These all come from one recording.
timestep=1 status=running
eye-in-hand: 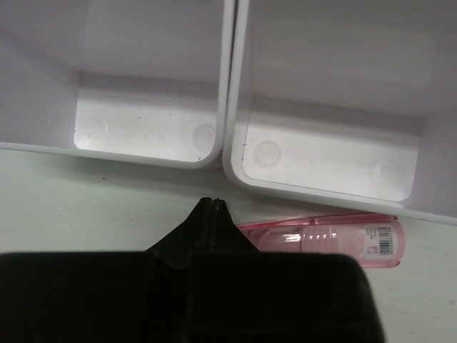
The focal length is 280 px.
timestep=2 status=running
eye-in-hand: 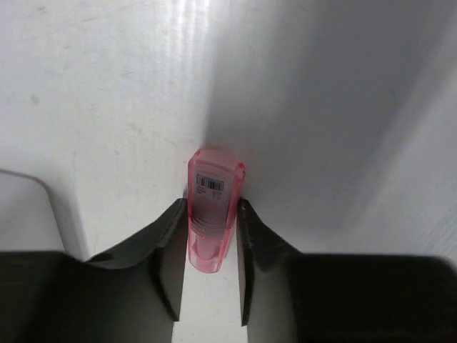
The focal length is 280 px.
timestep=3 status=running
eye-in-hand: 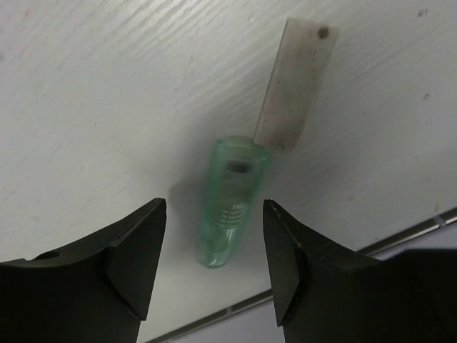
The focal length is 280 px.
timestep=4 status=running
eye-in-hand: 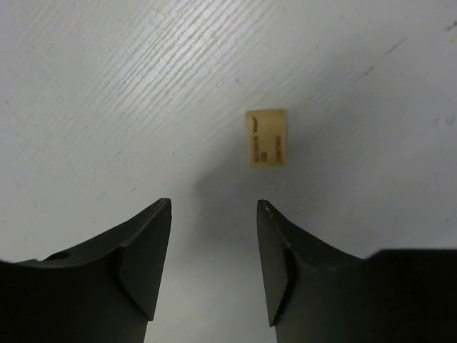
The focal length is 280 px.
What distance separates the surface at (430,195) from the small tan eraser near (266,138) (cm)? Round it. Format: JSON {"answer_cm": 12}
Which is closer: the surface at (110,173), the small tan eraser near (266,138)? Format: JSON {"answer": "small tan eraser near (266,138)"}
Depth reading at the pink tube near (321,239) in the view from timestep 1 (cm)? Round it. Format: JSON {"answer_cm": 14}
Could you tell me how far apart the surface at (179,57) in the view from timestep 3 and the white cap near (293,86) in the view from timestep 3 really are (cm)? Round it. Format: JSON {"answer_cm": 5}
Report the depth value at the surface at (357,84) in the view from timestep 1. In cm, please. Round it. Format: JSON {"answer_cm": 12}
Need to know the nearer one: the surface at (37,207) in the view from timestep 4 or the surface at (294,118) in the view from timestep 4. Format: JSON {"answer": "surface at (294,118) in the view from timestep 4"}
